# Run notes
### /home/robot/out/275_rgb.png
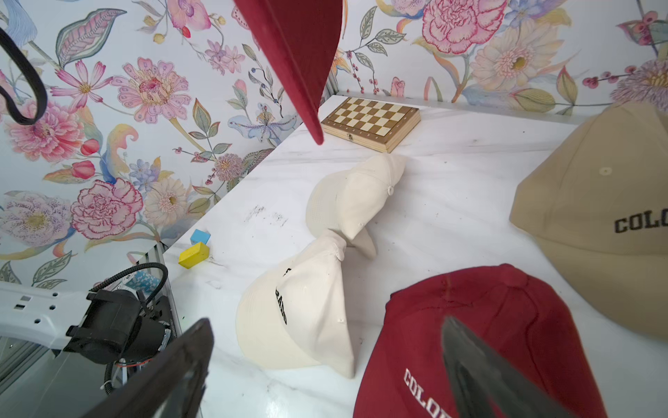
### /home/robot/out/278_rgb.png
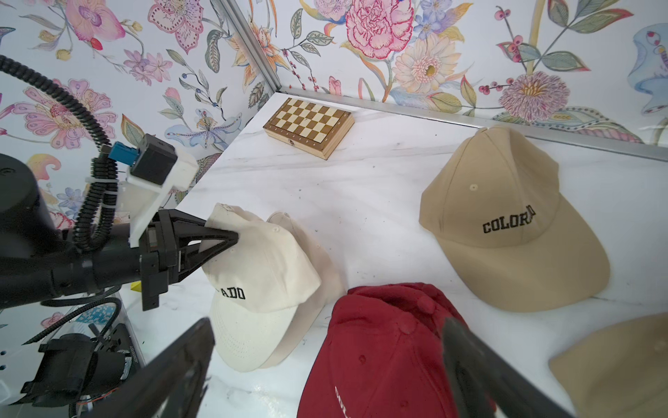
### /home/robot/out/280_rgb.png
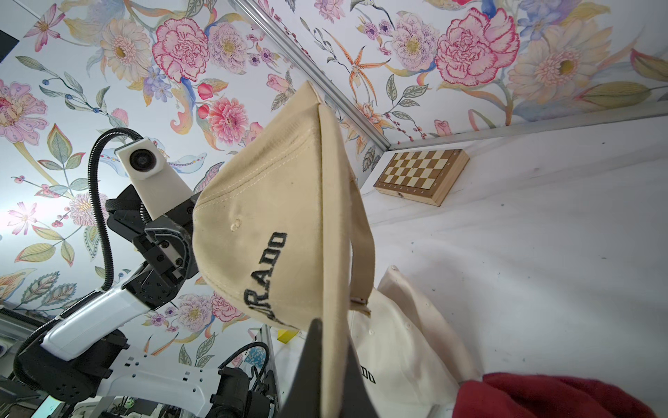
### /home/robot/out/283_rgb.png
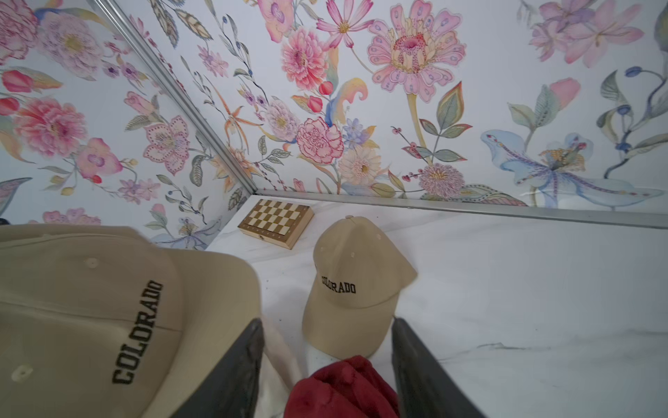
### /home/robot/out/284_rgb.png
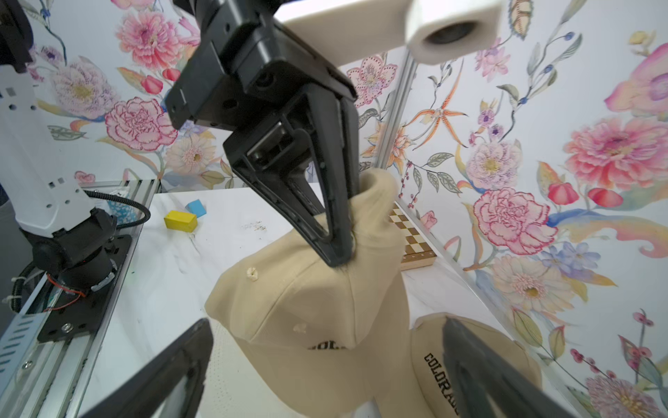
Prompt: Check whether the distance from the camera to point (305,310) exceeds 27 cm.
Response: No

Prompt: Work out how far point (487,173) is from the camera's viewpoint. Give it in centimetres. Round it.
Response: 54 cm

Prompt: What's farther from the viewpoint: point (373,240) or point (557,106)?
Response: Point (557,106)

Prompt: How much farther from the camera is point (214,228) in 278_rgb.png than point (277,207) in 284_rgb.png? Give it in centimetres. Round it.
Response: 15 cm

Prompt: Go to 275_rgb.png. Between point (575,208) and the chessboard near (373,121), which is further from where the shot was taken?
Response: The chessboard near (373,121)

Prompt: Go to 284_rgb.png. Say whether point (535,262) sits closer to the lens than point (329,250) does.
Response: No

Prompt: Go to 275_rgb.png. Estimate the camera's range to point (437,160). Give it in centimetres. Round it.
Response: 45 cm

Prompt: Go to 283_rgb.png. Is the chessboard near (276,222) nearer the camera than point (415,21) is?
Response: No

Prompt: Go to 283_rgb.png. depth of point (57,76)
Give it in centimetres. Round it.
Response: 57 cm

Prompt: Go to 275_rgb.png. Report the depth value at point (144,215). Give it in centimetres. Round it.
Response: 65 cm

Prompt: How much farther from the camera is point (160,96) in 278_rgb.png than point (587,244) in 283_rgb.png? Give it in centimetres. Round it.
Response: 29 cm

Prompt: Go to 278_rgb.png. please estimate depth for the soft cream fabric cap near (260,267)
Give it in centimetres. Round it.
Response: 29 cm

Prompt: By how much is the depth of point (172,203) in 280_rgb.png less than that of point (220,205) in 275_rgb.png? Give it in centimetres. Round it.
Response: 42 cm

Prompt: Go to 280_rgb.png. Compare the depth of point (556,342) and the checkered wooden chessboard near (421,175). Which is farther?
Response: The checkered wooden chessboard near (421,175)

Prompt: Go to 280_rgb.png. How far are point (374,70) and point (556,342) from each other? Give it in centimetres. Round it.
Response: 60 cm

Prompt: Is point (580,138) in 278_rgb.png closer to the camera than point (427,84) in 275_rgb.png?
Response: Yes

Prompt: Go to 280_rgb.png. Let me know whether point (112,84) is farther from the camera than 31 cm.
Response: Yes

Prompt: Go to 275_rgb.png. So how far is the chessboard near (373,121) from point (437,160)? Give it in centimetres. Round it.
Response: 19 cm

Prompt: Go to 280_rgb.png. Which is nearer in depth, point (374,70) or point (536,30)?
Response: Point (536,30)

